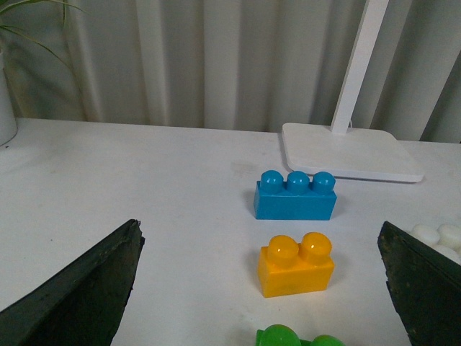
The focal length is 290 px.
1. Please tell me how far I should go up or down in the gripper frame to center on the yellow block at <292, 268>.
The up/down move of the end effector in its own frame that lines it up with the yellow block at <292, 268> is 13.3 cm down.
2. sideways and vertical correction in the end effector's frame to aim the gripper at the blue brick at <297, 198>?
To line the gripper up with the blue brick at <297, 198> in its own frame, it should move 7.1 cm right and 13.0 cm down.
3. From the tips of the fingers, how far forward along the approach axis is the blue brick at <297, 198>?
Looks like 21.1 cm.
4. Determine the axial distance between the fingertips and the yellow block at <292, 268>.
10.3 cm or so.
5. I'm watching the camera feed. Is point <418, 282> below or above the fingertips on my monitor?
In the image, point <418, 282> is below the fingertips.
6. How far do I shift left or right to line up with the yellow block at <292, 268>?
Should be 4.5 cm right.
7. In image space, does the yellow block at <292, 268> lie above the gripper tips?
No.
